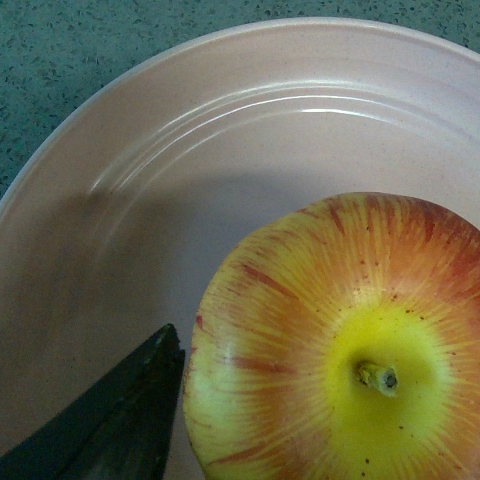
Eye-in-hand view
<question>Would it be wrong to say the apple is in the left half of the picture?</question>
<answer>yes</answer>
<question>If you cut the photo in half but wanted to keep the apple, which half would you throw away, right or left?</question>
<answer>left</answer>
